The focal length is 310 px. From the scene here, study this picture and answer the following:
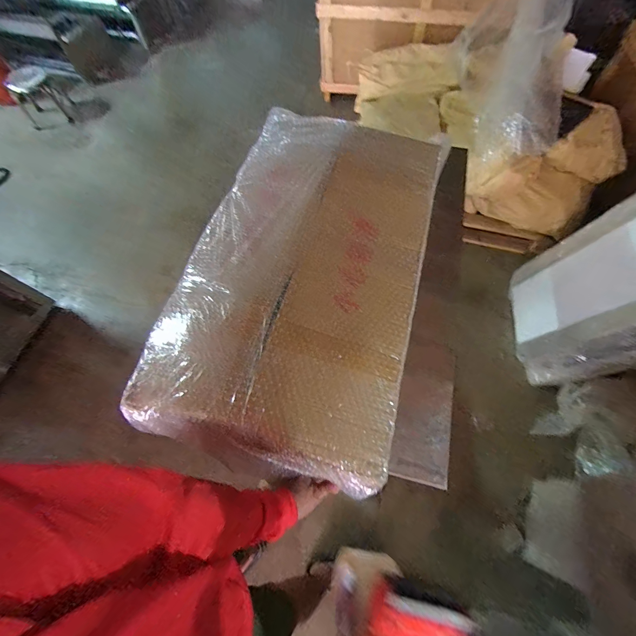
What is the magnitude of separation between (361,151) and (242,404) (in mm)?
592

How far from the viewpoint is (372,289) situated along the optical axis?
553mm

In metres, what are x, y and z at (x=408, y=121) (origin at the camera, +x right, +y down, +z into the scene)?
(0.442, -0.959, 1.511)

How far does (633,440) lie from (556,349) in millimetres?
404

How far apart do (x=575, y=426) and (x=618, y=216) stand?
792mm

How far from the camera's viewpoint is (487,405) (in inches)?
57.44

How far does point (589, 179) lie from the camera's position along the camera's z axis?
1.409 metres

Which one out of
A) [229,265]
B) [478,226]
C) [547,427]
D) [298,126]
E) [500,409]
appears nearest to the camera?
[229,265]

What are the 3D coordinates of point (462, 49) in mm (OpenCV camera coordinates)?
(727, -1354, 1563)

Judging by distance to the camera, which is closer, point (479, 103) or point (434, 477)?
point (434, 477)

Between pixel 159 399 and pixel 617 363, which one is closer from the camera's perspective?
pixel 159 399

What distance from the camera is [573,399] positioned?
3.965ft

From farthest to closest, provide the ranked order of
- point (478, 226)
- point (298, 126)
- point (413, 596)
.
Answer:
point (478, 226) > point (298, 126) > point (413, 596)

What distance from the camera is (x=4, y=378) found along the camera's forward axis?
1.618 m

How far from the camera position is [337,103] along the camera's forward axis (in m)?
2.441

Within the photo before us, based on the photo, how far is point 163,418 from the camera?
482 millimetres

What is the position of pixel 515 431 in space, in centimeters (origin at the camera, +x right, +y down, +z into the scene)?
(85.5, 49.2, 134.0)

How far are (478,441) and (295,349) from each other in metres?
1.167

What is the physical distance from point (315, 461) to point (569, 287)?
54.52 inches

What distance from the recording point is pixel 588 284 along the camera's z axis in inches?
48.28

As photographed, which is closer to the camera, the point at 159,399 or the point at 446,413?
the point at 159,399

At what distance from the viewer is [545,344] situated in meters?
1.294

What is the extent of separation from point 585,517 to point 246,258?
1177 millimetres
